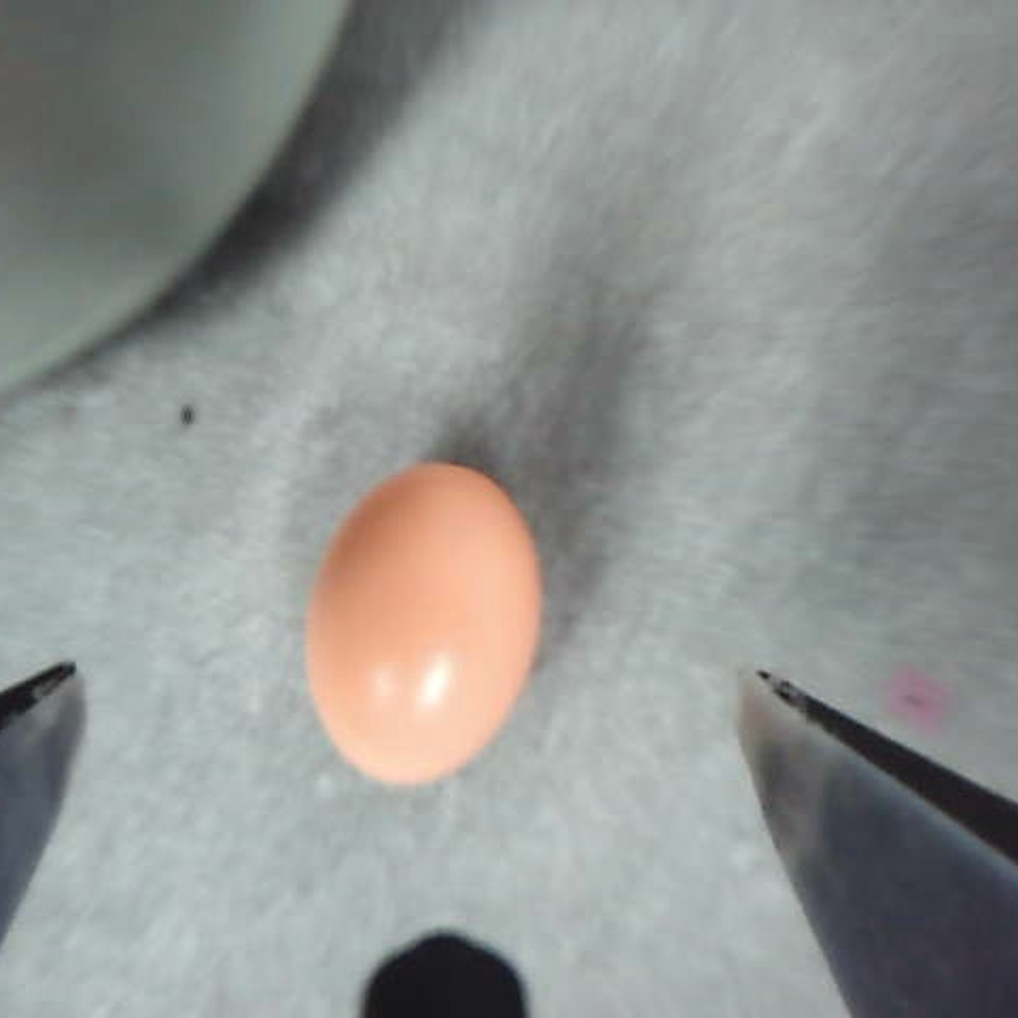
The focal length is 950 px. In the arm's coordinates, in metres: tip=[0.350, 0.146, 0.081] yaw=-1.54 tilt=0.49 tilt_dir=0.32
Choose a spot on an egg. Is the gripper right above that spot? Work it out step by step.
Egg: pixel (427, 594)
Where the gripper would land: (459, 673)
Gap right in the picture ≈ -0.006 m
Gap up in the picture ≈ 0.013 m
Picture right, in the arm's axes = (cos(yaw), sin(yaw)) = (cos(-1.54), sin(-1.54)) = (0.031, -1.000)
Picture up, in the arm's axes = (-sin(yaw), cos(yaw)) = (1.000, 0.031)
Move = gap right × picture right + gap up × picture up = -0.006 × (0.031, -1.000) + 0.013 × (1.000, 0.031) = (0.013, 0.006) m
Goal = tip + move = (0.350, 0.146) + (0.013, 0.006) = (0.363, 0.152) m
Length of the move = √(0.013² + 0.006²) = 0.014 m
Lined up (within 0.02 m)? 0.014 < 0.02, so yes
